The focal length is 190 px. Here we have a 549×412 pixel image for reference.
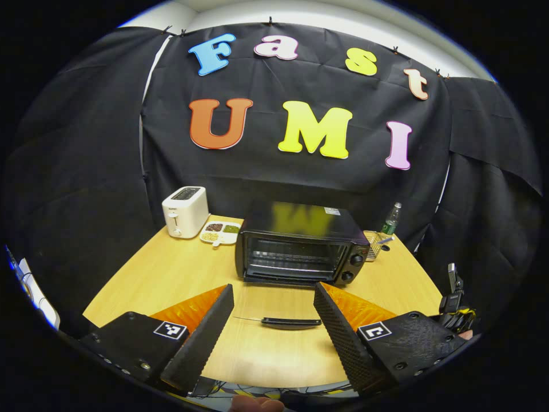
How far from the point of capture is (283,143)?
2.466 ft

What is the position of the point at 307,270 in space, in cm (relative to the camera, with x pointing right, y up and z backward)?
(9.0, -19.8, -46.2)

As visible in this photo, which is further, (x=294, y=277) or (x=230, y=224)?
(x=230, y=224)

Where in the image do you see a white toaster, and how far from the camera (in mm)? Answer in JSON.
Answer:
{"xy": [185, 212], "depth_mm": 553}

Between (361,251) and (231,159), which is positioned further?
(231,159)

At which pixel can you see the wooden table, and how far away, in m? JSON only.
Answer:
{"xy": [171, 280], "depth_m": 0.405}

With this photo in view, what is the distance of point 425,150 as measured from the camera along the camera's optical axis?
679 millimetres

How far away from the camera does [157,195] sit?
0.828 meters

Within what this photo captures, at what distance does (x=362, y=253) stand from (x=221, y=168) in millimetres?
690

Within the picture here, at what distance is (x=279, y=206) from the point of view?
0.529 meters

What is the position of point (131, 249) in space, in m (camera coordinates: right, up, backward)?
(-0.780, -0.260, -0.739)

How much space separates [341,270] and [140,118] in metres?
1.074

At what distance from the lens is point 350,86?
0.626m

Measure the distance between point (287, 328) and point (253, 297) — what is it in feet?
0.420

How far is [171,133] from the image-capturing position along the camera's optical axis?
2.311 feet

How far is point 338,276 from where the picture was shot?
1.361 ft

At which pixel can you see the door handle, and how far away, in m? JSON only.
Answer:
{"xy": [291, 323], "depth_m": 0.316}

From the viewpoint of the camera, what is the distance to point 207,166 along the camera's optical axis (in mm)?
791

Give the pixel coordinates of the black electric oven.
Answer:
(297, 246)

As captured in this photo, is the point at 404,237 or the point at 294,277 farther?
the point at 404,237

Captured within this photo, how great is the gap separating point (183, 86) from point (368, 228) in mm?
1263
